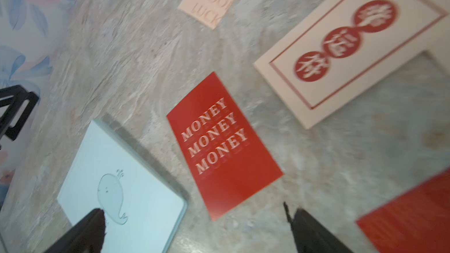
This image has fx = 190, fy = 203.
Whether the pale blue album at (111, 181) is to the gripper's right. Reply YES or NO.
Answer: NO
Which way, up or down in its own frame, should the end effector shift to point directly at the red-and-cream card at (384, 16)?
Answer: up
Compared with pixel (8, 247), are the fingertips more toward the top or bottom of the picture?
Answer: top
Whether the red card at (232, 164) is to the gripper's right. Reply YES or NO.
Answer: YES
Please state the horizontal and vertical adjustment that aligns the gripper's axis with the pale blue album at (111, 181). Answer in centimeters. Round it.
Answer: 14 centimeters to the left / 13 centimeters down
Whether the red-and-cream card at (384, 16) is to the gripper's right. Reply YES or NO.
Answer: YES
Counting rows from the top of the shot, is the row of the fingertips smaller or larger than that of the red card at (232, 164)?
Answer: larger
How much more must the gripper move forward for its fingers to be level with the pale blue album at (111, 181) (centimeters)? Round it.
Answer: 15 centimeters
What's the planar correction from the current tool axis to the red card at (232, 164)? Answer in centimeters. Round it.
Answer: 3 centimeters to the right / 6 centimeters down
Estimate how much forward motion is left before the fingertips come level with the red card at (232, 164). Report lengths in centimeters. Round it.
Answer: 11 centimeters
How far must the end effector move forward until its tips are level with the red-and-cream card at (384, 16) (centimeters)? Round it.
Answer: 13 centimeters
